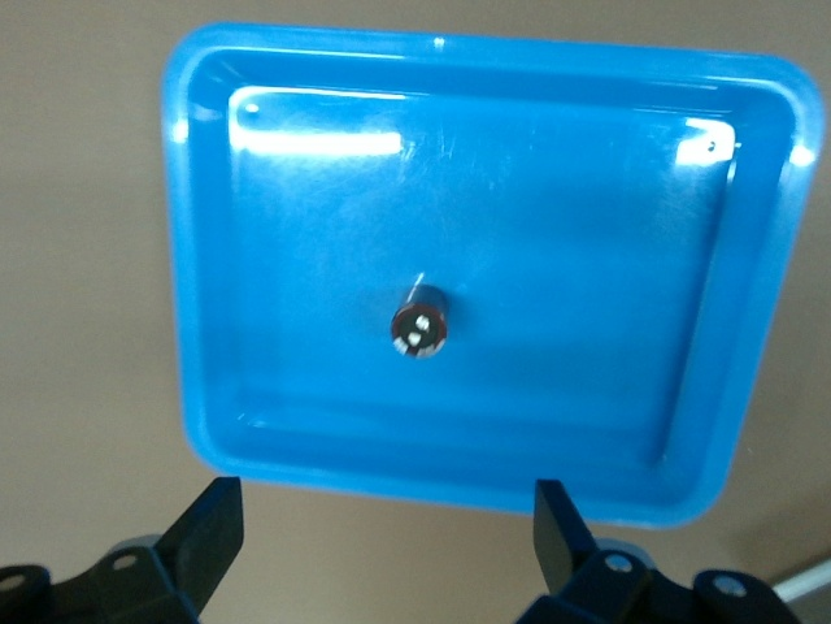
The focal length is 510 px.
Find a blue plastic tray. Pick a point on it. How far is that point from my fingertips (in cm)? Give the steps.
Where the fingertips would meet: at (388, 508), depth: about 16.4 cm
Blue plastic tray: at (599, 200), depth: about 28.8 cm
Ahead = object depth - fingertip depth = 28.8 - 16.4 = 12.4 cm
Right of the fingertips: about 11.3 cm
Down from the fingertips: about -12.9 cm
Distance = sqrt(ahead^2 + right^2 + down^2) = sqrt(12.4^2 + 11.3^2 + (-12.9)^2) = 21.2 cm
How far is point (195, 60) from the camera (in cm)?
25.5
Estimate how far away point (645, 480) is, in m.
0.321
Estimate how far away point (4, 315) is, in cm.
33.8
